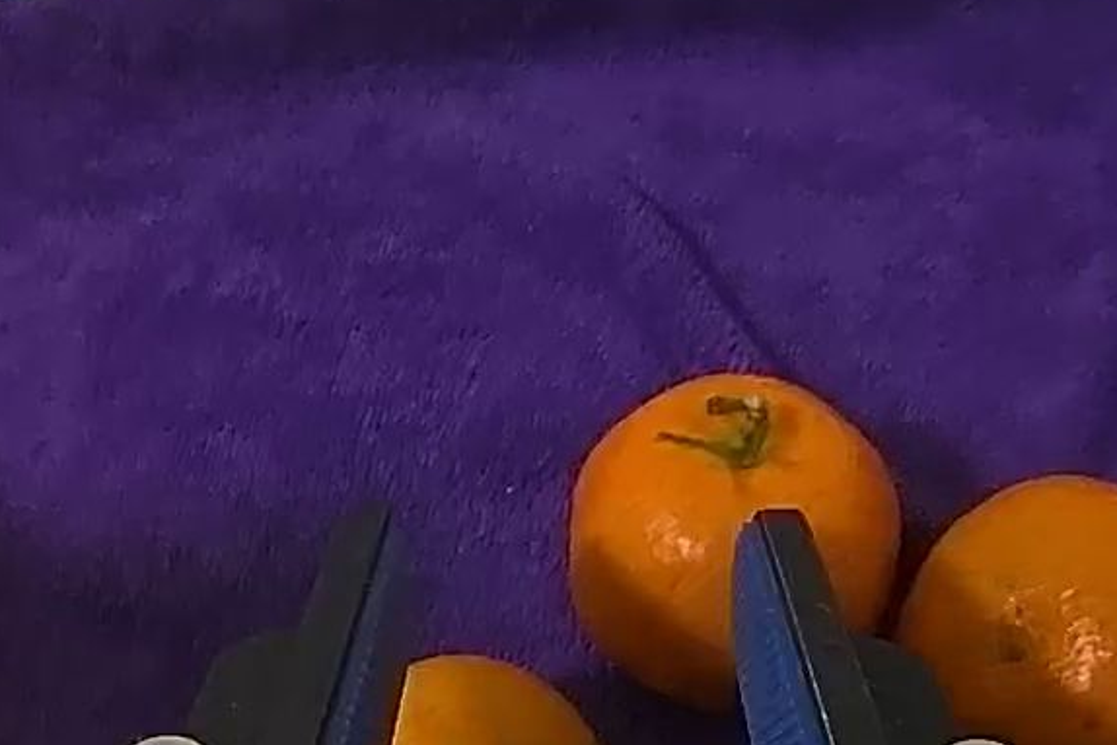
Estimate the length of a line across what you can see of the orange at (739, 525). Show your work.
True size ≈ 4.2 cm
Edges: (577, 611), (876, 453)
Apparent size = √((876 - 577)² + (611 - 453)²) = 338 px
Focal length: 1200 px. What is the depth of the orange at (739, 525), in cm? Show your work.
Depth = focal length × true size / apparent size = 1200 × 4.2 / 338 = 14.9 cm
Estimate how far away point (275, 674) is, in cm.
8.9
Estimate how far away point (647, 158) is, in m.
0.24
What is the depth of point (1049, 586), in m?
0.12
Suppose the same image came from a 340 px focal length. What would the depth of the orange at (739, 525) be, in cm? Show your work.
Depth = focal length × true size / apparent size = 340 × 4.2 / 338 = 4.2 cm
